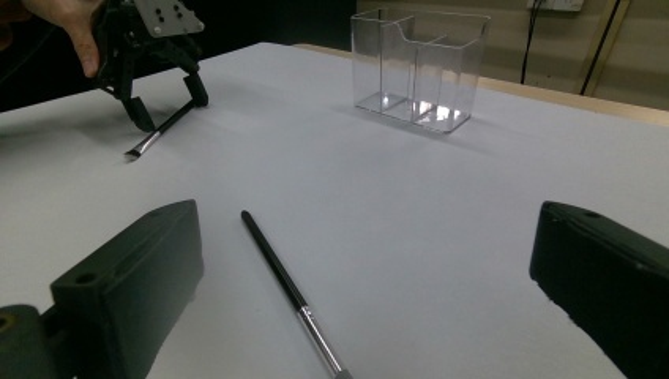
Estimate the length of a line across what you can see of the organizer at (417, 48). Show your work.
True span ≈ 13.0 cm
Opposite edges: (353, 66), (478, 74)
Span in the image = √((478 − 353)² + (74 − 66)²) = 125 px
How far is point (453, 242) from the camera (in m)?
0.23
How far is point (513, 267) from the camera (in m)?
0.21
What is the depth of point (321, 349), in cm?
17.4
